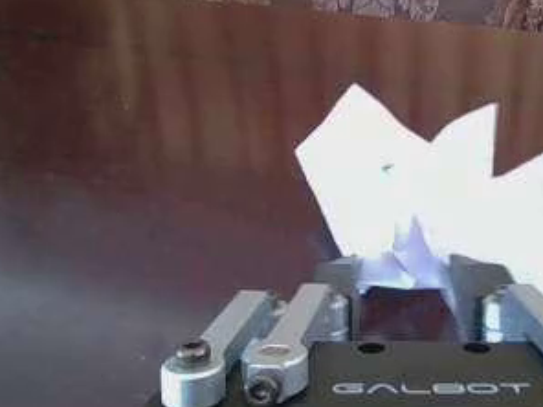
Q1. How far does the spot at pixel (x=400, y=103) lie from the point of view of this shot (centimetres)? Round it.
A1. 32 centimetres

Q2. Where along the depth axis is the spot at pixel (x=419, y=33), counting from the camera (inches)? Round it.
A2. 15 inches

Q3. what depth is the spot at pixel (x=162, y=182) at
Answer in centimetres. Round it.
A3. 30 centimetres

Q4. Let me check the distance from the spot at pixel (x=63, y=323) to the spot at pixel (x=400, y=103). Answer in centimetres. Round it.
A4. 17 centimetres

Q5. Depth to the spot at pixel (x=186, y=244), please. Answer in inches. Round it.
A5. 10 inches

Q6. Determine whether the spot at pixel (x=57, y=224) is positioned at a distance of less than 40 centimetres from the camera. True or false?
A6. true

